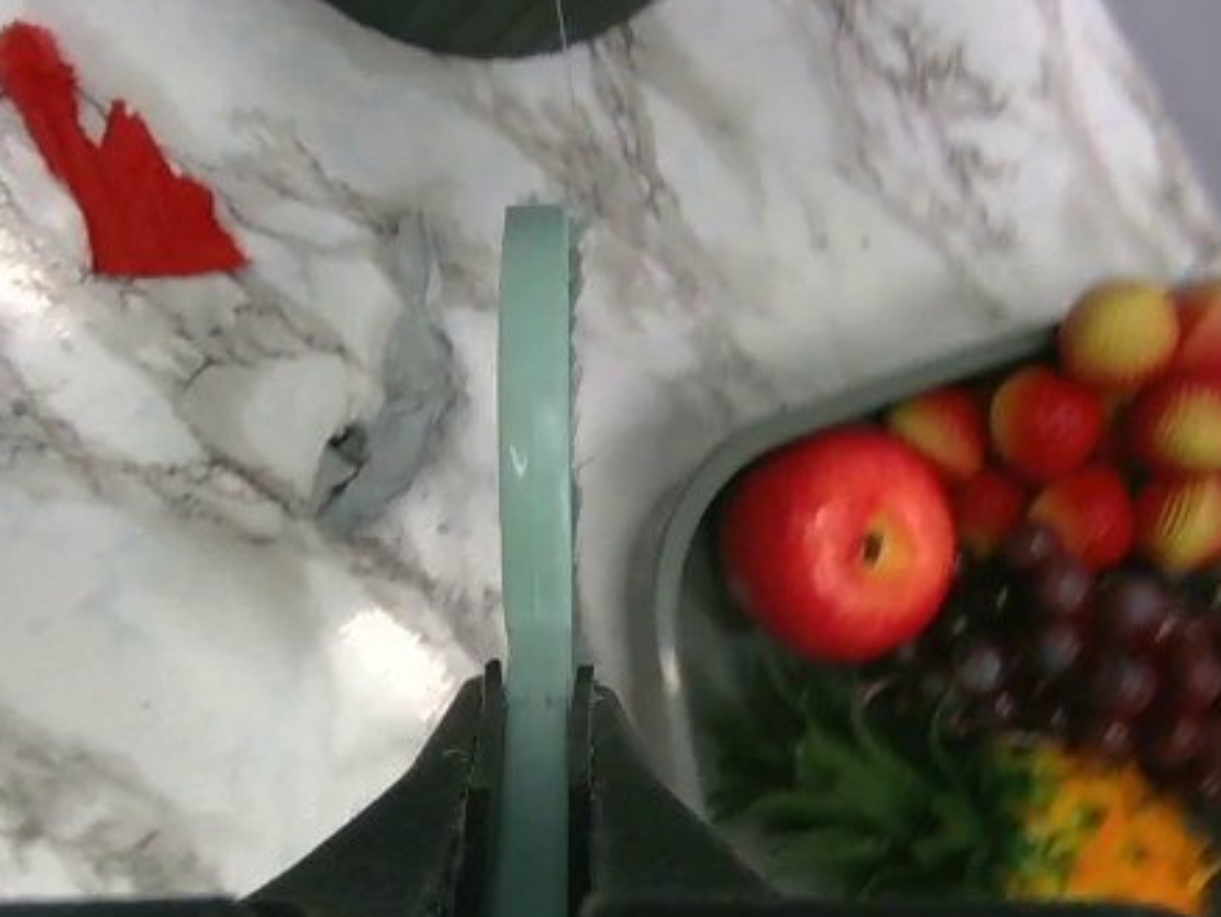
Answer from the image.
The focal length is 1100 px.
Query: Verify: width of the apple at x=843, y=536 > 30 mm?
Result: yes
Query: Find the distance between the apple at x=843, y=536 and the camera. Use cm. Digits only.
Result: 34.4
